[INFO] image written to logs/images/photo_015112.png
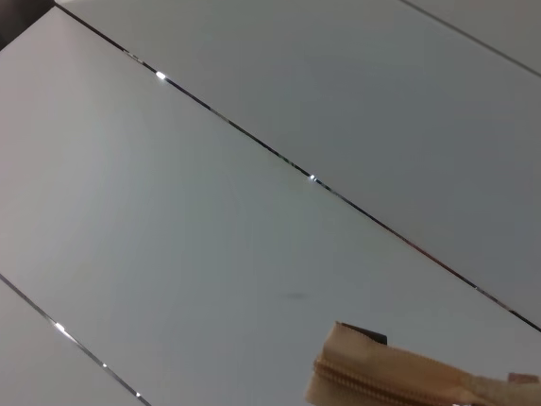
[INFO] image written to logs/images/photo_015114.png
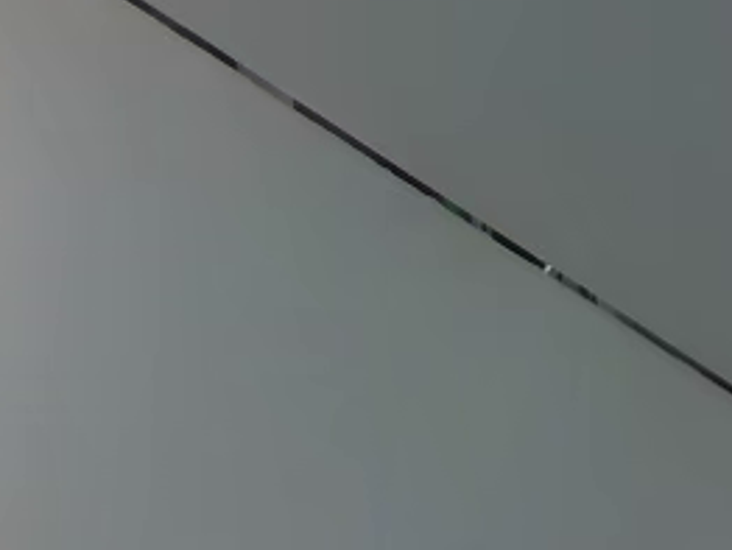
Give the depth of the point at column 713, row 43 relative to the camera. 652 mm
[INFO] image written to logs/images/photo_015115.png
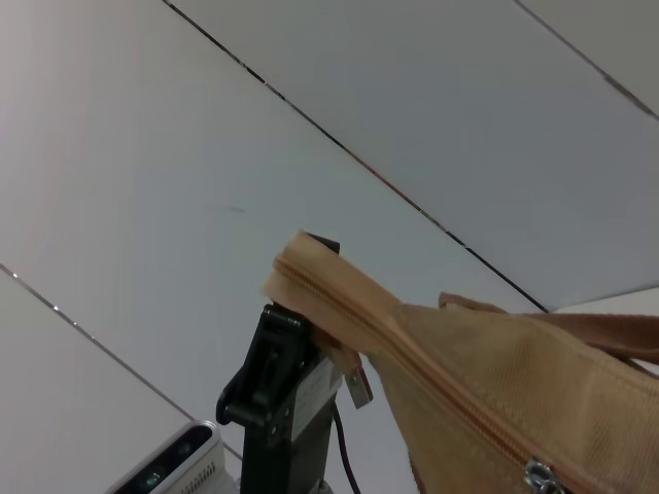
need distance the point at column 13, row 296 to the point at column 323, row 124 444 mm
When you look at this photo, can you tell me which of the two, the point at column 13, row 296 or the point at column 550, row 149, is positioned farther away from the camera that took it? the point at column 13, row 296
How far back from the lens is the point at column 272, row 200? 835 mm
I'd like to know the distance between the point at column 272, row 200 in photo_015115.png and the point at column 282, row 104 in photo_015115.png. 136 mm
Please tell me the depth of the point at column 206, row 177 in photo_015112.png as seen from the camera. 890 mm
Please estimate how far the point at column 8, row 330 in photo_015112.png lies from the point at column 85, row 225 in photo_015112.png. 178 mm
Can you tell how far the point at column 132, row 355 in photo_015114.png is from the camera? 875 mm
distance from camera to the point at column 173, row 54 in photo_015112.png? 893 mm
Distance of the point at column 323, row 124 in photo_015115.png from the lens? 848 mm
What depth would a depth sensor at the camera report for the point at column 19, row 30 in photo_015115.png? 818 mm
